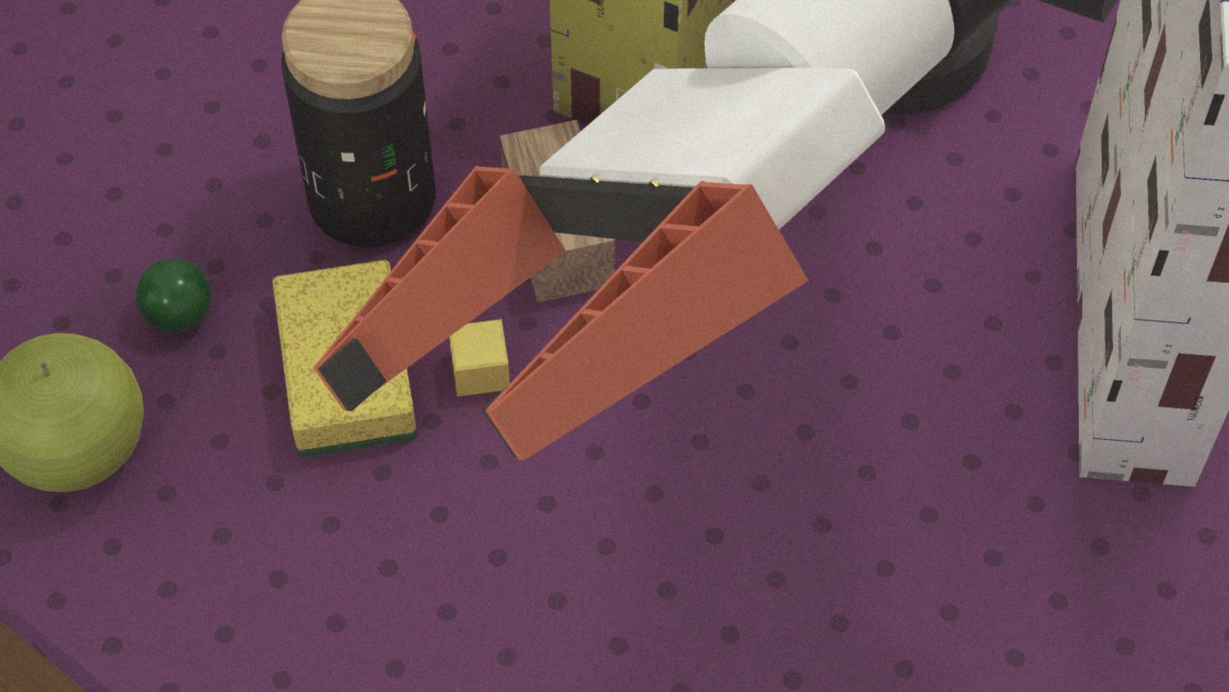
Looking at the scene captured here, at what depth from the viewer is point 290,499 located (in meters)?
1.083

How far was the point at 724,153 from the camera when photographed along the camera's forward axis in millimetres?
687

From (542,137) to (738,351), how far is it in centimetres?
14.4

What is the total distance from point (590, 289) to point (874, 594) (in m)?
0.211

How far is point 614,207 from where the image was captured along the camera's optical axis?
2.367ft

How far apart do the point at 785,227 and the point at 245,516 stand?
0.305m

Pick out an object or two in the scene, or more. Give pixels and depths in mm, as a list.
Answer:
- cube (479, 358): 1093 mm
- jar (359, 118): 1064 mm

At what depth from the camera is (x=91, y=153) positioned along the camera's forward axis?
1190mm

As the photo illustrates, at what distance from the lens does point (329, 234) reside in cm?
115.2

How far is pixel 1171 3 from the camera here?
0.947 m

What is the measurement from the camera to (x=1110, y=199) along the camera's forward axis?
106.5cm

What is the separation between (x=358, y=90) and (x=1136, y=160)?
0.347 metres

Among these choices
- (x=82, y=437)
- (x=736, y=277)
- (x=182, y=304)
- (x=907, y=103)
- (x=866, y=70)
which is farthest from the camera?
(x=907, y=103)

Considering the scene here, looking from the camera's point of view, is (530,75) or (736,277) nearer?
(736,277)

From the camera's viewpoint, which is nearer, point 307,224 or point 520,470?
point 520,470

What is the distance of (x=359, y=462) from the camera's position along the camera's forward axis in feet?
3.586

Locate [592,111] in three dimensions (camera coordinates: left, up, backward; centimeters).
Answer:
(1.1, 12.0, -118.7)

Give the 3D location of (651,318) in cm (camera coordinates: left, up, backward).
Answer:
(-1.0, 0.8, -64.4)
